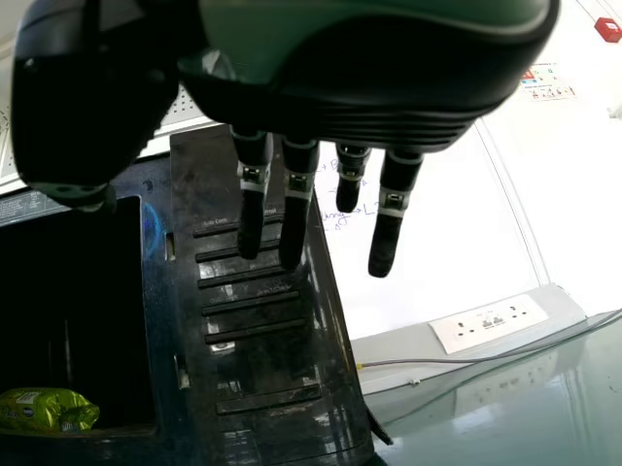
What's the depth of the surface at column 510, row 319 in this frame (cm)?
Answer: about 68.2 cm
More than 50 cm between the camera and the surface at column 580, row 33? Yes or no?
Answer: yes
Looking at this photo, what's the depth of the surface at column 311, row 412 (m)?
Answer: about 0.195 m
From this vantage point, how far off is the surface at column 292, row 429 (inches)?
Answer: about 7.5 in
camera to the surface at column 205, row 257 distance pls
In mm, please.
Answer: about 229 mm
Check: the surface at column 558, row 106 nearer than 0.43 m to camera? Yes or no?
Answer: no
